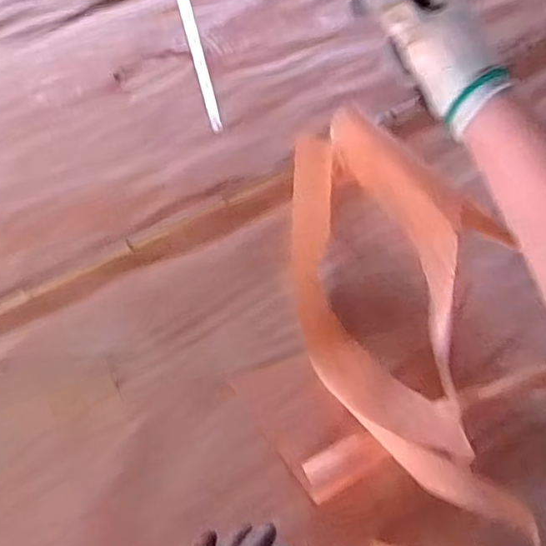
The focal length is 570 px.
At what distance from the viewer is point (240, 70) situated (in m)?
1.05

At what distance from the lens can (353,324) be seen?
2.595ft

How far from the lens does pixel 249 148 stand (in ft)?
3.07

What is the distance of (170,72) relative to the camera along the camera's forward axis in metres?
1.06

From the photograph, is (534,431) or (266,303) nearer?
(534,431)

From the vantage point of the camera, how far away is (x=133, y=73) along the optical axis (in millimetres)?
1078

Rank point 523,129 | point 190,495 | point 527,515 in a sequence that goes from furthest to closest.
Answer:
point 190,495, point 527,515, point 523,129

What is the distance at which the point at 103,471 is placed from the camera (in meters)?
0.71

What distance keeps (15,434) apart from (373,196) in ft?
1.93

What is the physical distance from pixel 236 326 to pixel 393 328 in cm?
21.2

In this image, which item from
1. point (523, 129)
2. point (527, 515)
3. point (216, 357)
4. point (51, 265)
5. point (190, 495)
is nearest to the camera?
point (523, 129)

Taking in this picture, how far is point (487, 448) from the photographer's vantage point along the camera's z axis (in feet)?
2.25

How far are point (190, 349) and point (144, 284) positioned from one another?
12.9cm

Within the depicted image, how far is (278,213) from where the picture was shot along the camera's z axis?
850 millimetres

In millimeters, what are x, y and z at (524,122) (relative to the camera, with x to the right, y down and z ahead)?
(176, -105, 397)

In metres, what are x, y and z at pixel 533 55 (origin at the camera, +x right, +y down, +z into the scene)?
(0.479, -0.399, 1.039)

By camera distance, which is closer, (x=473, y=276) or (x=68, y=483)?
(x=68, y=483)

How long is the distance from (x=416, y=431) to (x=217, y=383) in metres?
0.26

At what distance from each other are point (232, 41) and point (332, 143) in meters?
0.37

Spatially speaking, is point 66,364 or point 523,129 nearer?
point 523,129

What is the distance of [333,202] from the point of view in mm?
891

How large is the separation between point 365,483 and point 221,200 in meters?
0.47

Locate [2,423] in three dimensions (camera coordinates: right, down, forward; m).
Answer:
(-0.351, 0.195, 0.751)
